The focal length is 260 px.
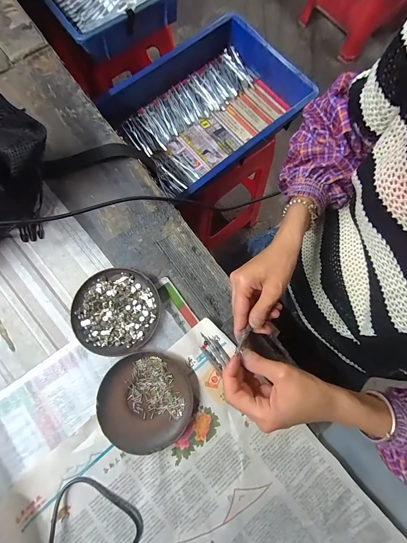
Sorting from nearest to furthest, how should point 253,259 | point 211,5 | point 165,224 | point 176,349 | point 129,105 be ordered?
1. point 253,259
2. point 176,349
3. point 165,224
4. point 129,105
5. point 211,5

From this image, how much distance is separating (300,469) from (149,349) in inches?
9.60

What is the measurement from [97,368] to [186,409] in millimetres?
128

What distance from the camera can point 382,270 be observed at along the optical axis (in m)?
0.288

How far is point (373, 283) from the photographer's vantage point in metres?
0.303

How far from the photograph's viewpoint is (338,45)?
1184 millimetres

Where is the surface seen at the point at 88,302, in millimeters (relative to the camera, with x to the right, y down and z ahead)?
(-157, 42, 351)

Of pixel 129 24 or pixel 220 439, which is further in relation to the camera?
pixel 129 24

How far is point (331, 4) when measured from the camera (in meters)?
1.107

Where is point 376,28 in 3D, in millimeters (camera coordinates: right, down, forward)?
(762, -1071, 1134)

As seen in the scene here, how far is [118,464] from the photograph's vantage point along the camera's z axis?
32.0cm

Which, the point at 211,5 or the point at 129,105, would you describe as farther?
the point at 211,5

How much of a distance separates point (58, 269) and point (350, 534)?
1.666 ft

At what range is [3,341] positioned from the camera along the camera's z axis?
349 millimetres

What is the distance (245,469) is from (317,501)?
94 millimetres

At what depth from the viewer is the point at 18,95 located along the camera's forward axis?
1.364 feet

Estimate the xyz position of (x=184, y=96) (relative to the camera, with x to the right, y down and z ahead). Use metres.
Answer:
(-0.046, -0.414, 0.606)

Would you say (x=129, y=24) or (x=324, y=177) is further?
(x=129, y=24)

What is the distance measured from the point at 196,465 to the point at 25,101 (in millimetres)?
599

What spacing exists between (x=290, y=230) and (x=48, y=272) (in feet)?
1.114

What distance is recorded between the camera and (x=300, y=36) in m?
1.302

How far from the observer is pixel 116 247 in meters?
0.382

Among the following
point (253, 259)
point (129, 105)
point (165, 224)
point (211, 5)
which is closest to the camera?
point (253, 259)
